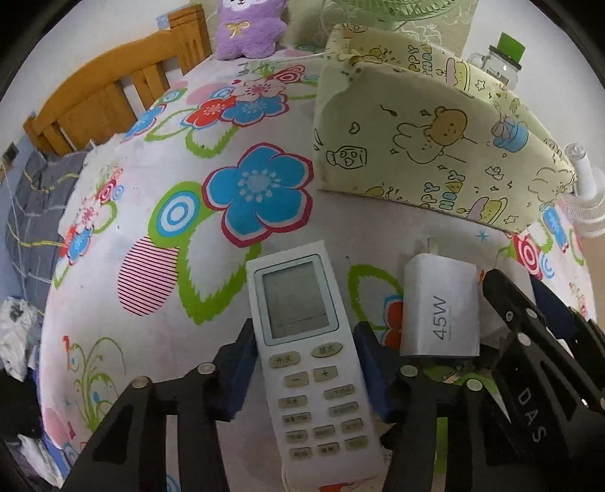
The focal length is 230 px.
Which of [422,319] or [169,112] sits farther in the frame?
[169,112]

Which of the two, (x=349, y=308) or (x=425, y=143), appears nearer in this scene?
(x=425, y=143)

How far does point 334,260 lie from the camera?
5.60 inches

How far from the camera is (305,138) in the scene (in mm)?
186

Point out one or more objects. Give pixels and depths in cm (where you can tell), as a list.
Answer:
- wooden chair [113, 94]
- white remote control [306, 347]: 9.8 cm

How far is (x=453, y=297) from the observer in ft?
0.355

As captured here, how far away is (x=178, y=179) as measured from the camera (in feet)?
0.549

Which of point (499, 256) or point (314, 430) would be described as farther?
point (499, 256)

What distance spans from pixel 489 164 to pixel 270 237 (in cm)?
14.7

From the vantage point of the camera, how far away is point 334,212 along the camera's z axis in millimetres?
155

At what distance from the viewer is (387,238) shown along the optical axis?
0.149 metres

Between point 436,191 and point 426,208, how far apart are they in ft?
0.084

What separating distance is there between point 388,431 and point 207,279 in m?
0.138

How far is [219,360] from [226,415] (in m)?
0.025

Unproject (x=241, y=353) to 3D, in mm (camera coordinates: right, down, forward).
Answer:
(-26, 36, 88)

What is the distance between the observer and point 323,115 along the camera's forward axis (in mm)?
98

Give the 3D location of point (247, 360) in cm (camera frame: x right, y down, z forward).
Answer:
(-2.4, 4.0, 8.9)

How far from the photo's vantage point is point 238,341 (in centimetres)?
9.6
